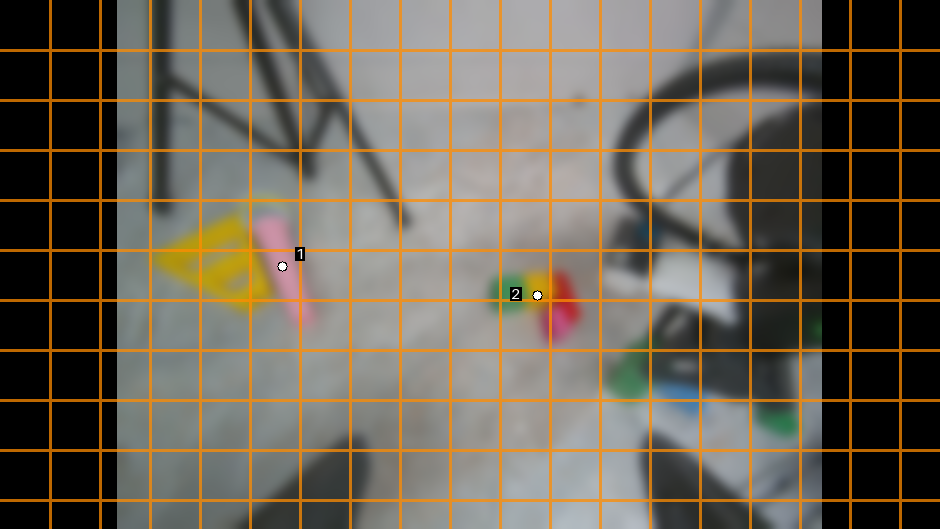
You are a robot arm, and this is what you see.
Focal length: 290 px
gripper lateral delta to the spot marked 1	Left 25 cm
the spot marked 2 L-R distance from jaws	Right 4 cm
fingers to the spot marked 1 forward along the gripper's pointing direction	24 cm
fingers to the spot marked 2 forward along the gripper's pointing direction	24 cm
